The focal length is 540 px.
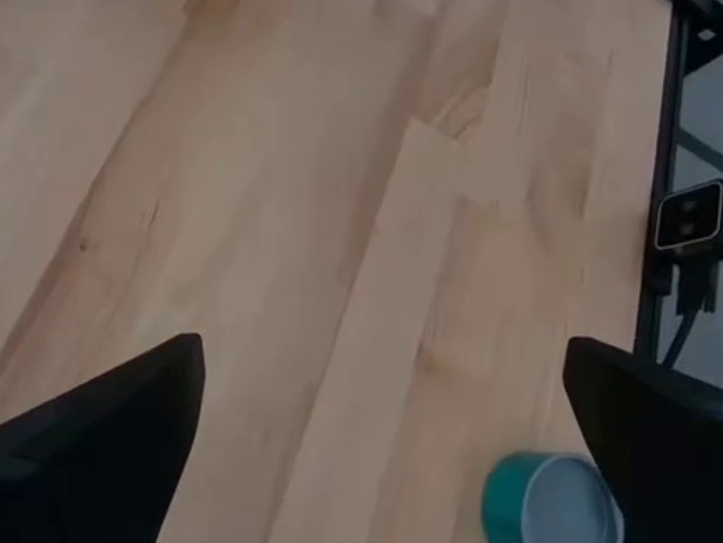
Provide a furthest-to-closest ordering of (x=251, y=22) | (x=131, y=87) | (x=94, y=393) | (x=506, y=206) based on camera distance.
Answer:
(x=506, y=206), (x=251, y=22), (x=131, y=87), (x=94, y=393)

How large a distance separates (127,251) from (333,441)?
0.14m

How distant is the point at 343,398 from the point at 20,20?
0.24 meters

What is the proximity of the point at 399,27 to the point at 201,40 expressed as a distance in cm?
13.0

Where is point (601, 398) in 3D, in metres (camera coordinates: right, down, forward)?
(0.043, 0.023, 0.097)

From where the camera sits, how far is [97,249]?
245mm

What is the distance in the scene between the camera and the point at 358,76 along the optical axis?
12.88 inches

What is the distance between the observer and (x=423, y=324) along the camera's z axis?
30.3cm

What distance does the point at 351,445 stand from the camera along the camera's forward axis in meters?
0.27

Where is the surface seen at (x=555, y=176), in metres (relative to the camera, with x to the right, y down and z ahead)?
(0.132, -0.065, 0.371)

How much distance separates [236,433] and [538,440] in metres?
0.17

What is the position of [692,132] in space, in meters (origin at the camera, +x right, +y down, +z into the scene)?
(1.112, -0.466, 1.836)

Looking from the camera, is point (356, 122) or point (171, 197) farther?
point (356, 122)

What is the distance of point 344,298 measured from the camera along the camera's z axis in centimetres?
28.8

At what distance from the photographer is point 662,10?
470 mm

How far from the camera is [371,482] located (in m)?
0.27

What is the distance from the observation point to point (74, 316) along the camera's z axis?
0.23 m

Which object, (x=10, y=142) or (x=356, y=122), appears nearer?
(x=10, y=142)

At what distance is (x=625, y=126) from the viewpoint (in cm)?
41.2

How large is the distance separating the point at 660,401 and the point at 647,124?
407mm

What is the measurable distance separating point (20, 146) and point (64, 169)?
0.02 m

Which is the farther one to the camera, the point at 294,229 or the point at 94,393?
the point at 294,229

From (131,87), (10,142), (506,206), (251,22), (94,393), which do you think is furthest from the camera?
(506,206)
